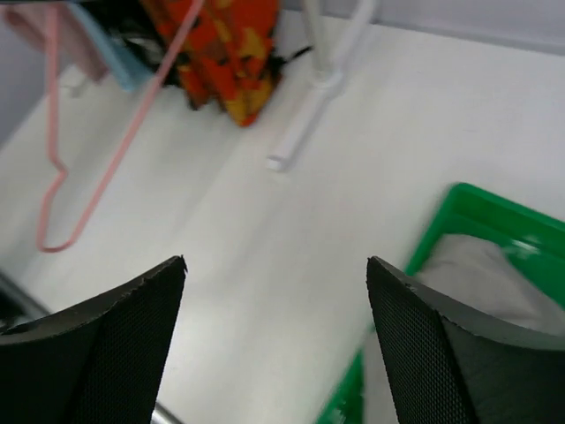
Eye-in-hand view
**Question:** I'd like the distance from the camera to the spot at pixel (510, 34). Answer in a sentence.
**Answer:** The distance from the camera to the spot at pixel (510, 34) is 54 centimetres.

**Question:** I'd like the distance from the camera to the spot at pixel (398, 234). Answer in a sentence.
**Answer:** The distance from the camera to the spot at pixel (398, 234) is 47 centimetres.

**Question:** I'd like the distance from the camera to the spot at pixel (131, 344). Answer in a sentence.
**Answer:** The distance from the camera to the spot at pixel (131, 344) is 10 centimetres.

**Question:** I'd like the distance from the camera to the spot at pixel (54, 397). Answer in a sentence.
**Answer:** The distance from the camera to the spot at pixel (54, 397) is 6 centimetres.

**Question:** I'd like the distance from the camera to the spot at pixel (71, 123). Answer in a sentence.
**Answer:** The distance from the camera to the spot at pixel (71, 123) is 72 centimetres.

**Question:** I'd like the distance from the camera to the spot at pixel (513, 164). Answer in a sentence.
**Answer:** The distance from the camera to the spot at pixel (513, 164) is 47 centimetres.

